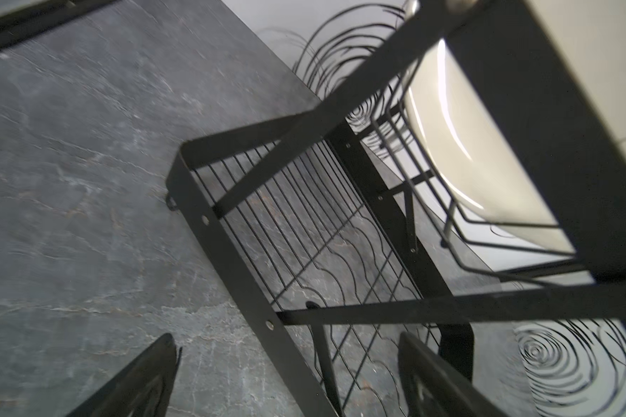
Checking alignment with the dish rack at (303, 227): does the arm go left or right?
Right.
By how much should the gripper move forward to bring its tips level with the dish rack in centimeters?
Roughly 22.0 centimeters.
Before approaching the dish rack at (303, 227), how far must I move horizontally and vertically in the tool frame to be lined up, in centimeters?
Right 2.4 centimeters; down 8.2 centimeters.
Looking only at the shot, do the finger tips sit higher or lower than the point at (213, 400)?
Higher.
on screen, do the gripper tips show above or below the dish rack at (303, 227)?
Below.
